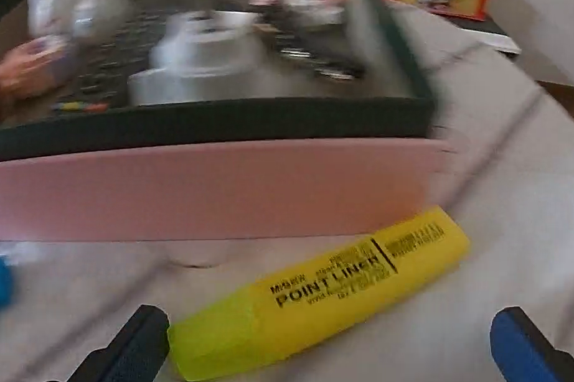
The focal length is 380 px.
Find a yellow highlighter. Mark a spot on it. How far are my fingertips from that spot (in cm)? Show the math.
Where the fingertips would meet: at (330, 307), depth ≈ 12.9 cm
Yellow highlighter: at (295, 307), depth ≈ 10.7 cm
Forward = object depth - fingertip depth = 10.7 - 12.9 = -2.2 cm
Right of the fingertips ≈ -1.0 cm
Down from the fingertips ≈ -0.6 cm
Distance = sqrt(forward^2 + right^2 + down^2) = sqrt((-2.2)^2 + (-1.0)^2 + (-0.6)^2) = 2.5 cm
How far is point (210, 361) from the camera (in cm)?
10.0
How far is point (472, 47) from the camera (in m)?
0.244
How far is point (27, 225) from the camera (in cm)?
12.0
